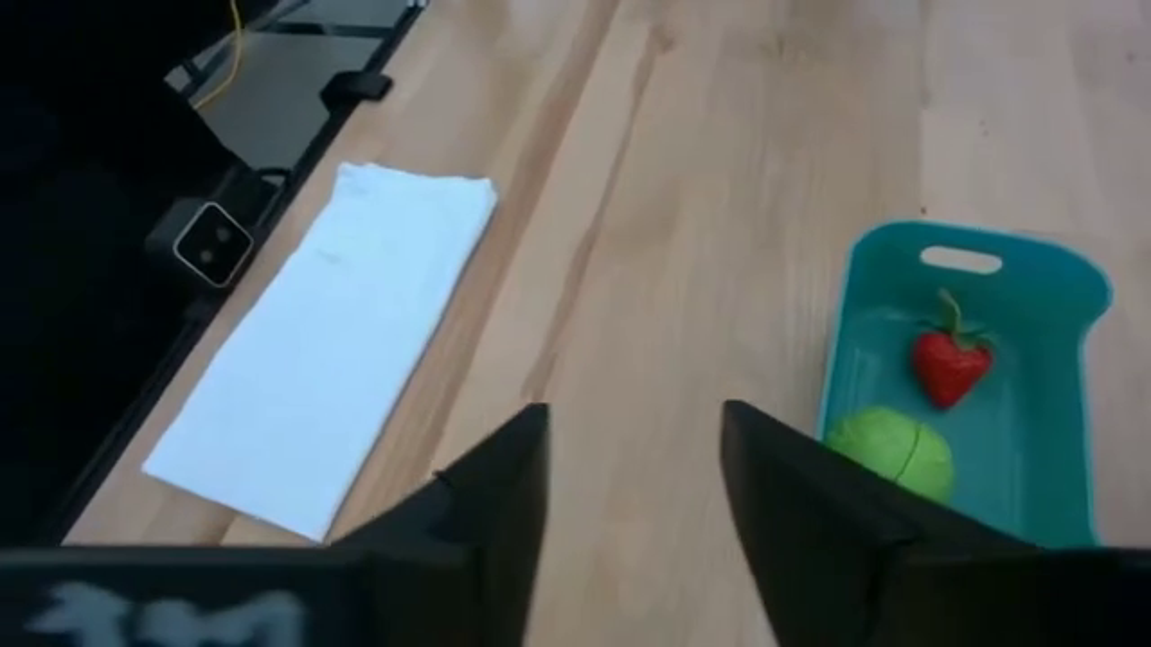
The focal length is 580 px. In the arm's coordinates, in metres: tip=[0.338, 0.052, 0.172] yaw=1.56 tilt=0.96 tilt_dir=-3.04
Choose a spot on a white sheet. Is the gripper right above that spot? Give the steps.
White sheet: at (270, 437)
Spot straight below the gripper: (666, 593)
Gap right in the picture ≈ -0.211 m
Gap up in the picture ≈ 0.082 m
Picture right, in the arm's axes = (cos(yaw), sin(yaw)) = (cos(1.56), sin(1.56)) = (0.011, 1.000)
Picture up, in the arm's axes = (-sin(yaw), cos(yaw)) = (-1.000, 0.011)
Move = gap right × picture right + gap up × picture up = -0.211 × (0.011, 1.000) + 0.082 × (-1.000, 0.011) = (-0.084, -0.210) m
Goal = tip + move = (0.338, 0.052) + (-0.084, -0.210) = (0.254, -0.158) m
Length of the move = √((-0.084)² + (-0.210)²) = 0.226 m
Lined up (within 0.02 m)? 0.226 ≥ 0.02, so no
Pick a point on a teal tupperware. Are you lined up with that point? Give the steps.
Teal tupperware: at (1017, 430)
Spot straight below the gripper: (666, 593)
Gap right in the picture ≈ 0.165 m
Gap up in the picture ≈ 0.065 m
Picture right, in the arm's axes = (cos(yaw), sin(yaw)) = (cos(1.56), sin(1.56)) = (0.011, 1.000)
Picture up, in the arm's axes = (-sin(yaw), cos(yaw)) = (-1.000, 0.011)
Move = gap right × picture right + gap up × picture up = 0.165 × (0.011, 1.000) + 0.065 × (-1.000, 0.011) = (-0.063, 0.166) m
Goal = tip + move = (0.338, 0.052) + (-0.063, 0.166) = (0.275, 0.218) m
Length of the move = √((-0.063)² + 0.166²) = 0.178 m
Lined up (within 0.02 m)? 0.178 ≥ 0.02, so no
